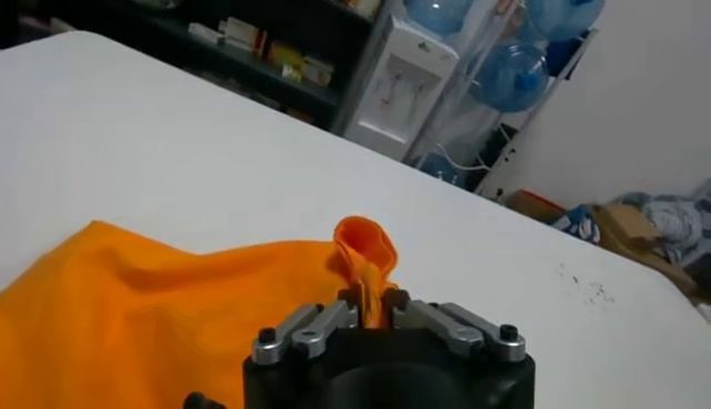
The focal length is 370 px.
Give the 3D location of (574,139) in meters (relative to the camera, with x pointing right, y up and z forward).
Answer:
(1.197, 0.388, 1.989)

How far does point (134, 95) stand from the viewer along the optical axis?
0.47 meters

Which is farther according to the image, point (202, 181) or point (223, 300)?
point (202, 181)

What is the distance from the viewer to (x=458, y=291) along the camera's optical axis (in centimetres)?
44.5

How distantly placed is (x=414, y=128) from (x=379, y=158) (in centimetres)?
105.8

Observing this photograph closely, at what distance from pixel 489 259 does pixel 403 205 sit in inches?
5.79

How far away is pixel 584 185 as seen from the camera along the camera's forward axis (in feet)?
7.01

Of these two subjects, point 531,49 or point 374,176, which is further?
point 531,49

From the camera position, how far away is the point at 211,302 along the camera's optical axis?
272 millimetres

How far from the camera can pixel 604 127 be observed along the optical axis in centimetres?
194.3

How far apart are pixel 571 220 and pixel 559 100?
65.1cm

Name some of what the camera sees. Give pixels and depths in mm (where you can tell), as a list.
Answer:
- fabric (144,317): 245 mm
- small orange peak (364,250)

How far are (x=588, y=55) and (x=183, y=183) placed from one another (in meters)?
2.02

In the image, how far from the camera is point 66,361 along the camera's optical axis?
0.24 metres

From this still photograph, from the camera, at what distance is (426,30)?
1470 mm

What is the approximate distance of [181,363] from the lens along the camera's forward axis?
254 mm

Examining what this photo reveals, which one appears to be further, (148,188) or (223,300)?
(148,188)

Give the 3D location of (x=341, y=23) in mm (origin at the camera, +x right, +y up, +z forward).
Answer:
(-67, 875, 1714)
